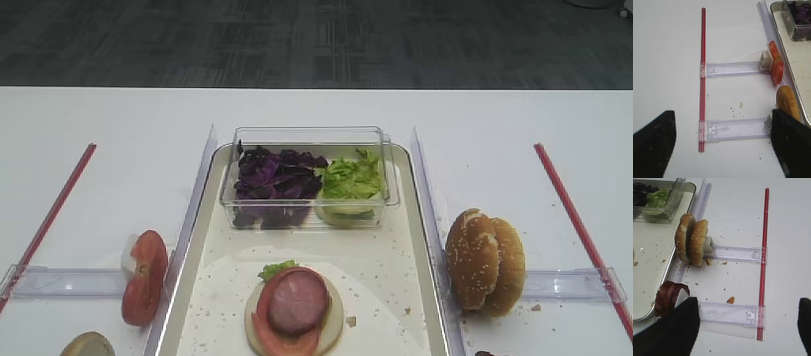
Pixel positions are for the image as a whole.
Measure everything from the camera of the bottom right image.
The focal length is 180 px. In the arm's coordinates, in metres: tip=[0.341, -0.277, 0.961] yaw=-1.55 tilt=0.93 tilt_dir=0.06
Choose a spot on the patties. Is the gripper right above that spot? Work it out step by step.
Patties: at (668, 297)
Where the gripper would land: (752, 348)
Gap right in the picture ≈ -0.128 m
Gap up in the picture ≈ 0.064 m
Picture right, in the arm's axes = (cos(yaw), sin(yaw)) = (cos(-1.55), sin(-1.55)) = (0.021, -1.000)
Picture up, in the arm's axes = (-sin(yaw), cos(yaw)) = (1.000, 0.021)
Move = gap right × picture right + gap up × picture up = -0.128 × (0.021, -1.000) + 0.064 × (1.000, 0.021) = (0.061, 0.129) m
Target = tip + move = (0.341, -0.277) + (0.061, 0.129) = (0.402, -0.148) m
Distance to move = √(0.061² + 0.129²) = 0.143 m
Lined up (within 0.02 m)? 0.143 ≥ 0.02, so no
